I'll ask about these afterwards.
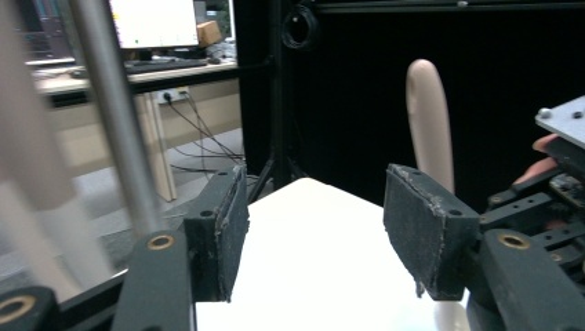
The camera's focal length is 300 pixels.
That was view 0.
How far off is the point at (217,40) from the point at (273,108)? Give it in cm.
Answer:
~85.8 cm.
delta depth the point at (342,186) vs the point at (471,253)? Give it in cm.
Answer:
~143.1 cm.
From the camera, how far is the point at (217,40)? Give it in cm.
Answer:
~201.4 cm.
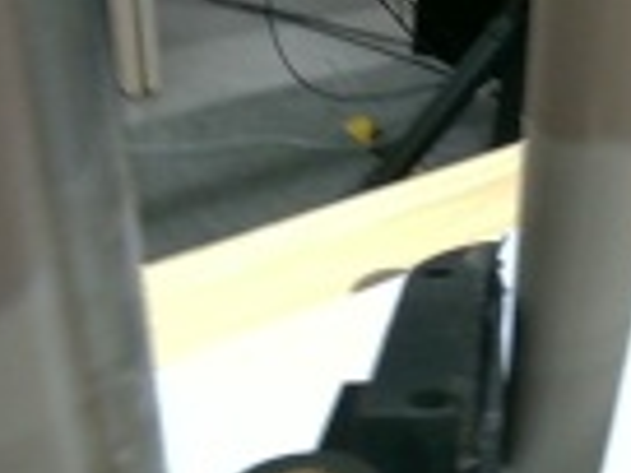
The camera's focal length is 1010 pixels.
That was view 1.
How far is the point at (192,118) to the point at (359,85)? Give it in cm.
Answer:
~31.8 cm.
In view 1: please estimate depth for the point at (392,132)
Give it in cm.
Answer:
~181.9 cm.
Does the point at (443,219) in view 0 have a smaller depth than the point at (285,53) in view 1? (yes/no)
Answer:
Yes.
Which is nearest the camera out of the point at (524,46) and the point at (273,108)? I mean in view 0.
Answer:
The point at (524,46).
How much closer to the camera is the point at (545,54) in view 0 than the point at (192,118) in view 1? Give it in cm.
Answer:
100.7 cm.
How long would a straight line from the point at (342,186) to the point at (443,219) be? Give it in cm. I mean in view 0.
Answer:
~145.0 cm.
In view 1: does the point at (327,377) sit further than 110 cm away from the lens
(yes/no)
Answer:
No.
